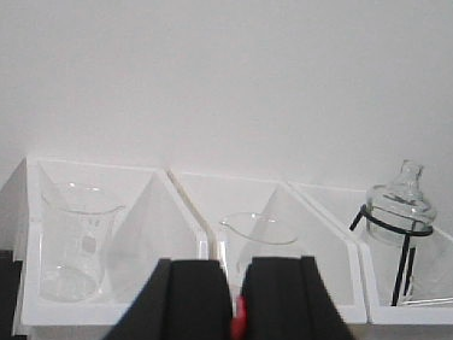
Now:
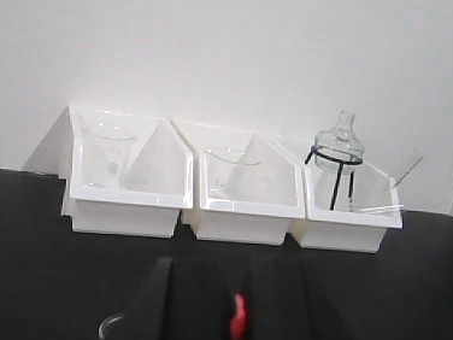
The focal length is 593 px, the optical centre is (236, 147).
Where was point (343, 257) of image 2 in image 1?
out of view
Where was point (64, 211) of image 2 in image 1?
[16, 329]
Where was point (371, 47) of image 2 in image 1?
[427, 68]
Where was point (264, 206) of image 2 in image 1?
hidden
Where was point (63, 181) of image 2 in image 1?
[18, 266]
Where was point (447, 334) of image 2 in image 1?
out of view
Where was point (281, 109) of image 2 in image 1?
[311, 150]
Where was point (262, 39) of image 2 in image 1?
[289, 60]
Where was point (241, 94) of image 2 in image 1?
[261, 133]
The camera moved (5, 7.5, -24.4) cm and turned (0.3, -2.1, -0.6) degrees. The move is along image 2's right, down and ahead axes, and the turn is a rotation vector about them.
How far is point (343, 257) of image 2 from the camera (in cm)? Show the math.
Same point in image 1: out of view, so can't triangulate
Estimated depth ≈ 85.0 cm
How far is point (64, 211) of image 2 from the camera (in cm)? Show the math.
Same point in image 1: (16, 329)
Lens distortion: small
With the camera's turn undone = (16, 329) rotated by (-0.3, 2.1, 0.6) degrees = (38, 328)
Disparity in y = 328 − 211 = 117 px
Pixels from centre = 328 − 147 = 181 px
Depth = (focal length × move down − pixels from centre × move ahead) ÷ disparity = (593 × 7.5 − 181 × (-24.4)) ÷ 117 = (4447.5 − (-4416.4)) ÷ 117 = 8863.9 ÷ 117 = 75.8 cm
